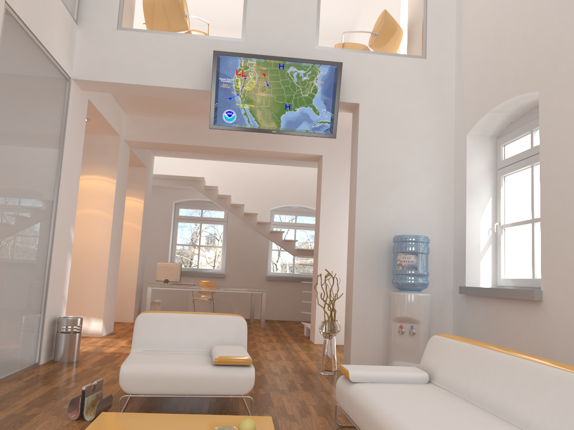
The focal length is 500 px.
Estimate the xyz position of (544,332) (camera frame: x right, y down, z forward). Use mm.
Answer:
(1975, 905, 3811)

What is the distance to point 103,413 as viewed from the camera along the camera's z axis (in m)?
2.89

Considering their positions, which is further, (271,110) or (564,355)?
(271,110)

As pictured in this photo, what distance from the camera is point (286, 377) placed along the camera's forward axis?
497cm

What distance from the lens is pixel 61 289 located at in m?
5.43

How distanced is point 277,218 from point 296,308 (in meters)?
3.18

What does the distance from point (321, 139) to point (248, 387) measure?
5291 mm

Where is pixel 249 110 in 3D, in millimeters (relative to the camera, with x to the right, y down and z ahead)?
(-403, -1129, 5368)

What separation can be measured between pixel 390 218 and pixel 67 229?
11.7 feet

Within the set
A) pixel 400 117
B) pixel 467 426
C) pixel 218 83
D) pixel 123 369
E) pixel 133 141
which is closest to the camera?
pixel 467 426

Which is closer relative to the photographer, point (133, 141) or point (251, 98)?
point (251, 98)

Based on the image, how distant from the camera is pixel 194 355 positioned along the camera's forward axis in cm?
382

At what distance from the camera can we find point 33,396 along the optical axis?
3772mm

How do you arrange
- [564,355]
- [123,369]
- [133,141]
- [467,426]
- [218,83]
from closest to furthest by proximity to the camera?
[467,426] < [123,369] < [564,355] < [218,83] < [133,141]

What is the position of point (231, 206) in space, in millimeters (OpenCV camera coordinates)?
(-1228, -191, 10946)

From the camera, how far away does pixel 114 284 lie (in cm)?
778

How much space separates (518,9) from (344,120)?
3286mm

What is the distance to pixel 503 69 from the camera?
15.4 feet

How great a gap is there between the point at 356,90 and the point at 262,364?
3.28 metres

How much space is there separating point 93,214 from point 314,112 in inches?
153

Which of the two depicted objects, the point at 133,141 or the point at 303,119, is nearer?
the point at 303,119

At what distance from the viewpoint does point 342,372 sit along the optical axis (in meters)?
3.31

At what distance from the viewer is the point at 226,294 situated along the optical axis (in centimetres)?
1150
